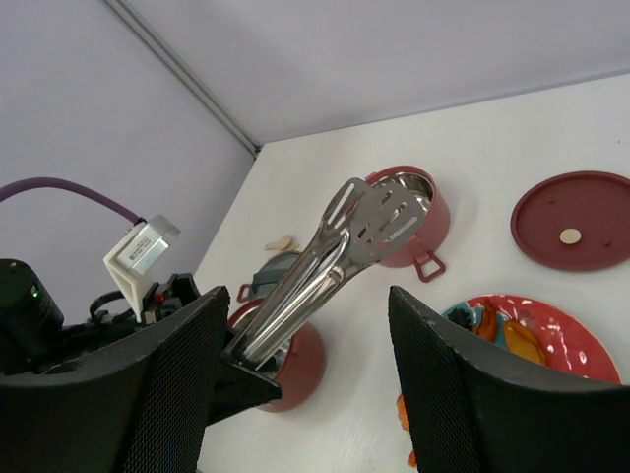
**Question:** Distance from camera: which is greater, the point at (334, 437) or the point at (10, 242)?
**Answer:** The point at (10, 242)

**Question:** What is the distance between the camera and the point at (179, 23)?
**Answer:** 78.9 cm

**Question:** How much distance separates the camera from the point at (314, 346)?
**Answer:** 52.9 cm

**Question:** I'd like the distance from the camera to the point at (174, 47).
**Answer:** 85.6 cm

